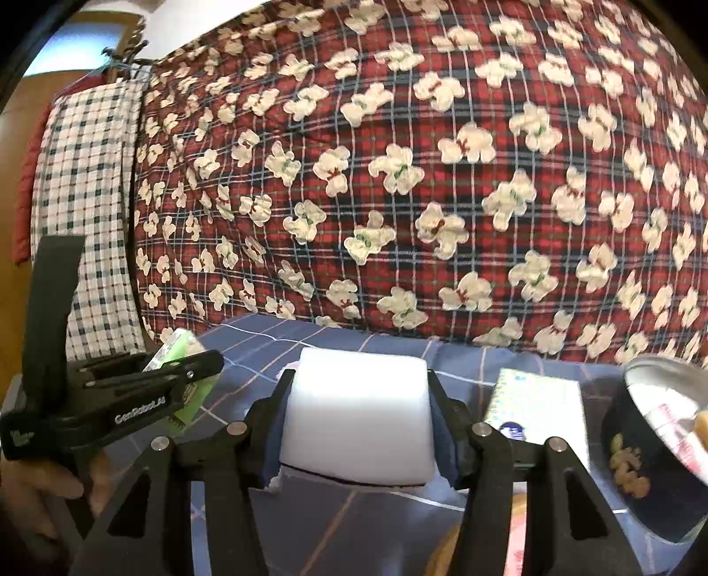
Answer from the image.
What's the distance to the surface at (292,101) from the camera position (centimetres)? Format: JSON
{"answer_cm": 35.3}
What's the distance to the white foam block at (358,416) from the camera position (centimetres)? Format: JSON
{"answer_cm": 9.4}
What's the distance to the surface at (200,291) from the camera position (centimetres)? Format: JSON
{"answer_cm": 60.0}
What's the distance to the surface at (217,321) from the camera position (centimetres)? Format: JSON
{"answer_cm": 60.6}
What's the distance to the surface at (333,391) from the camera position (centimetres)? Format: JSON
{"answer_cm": 10.1}
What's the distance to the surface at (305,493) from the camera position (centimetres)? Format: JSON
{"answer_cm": 16.8}
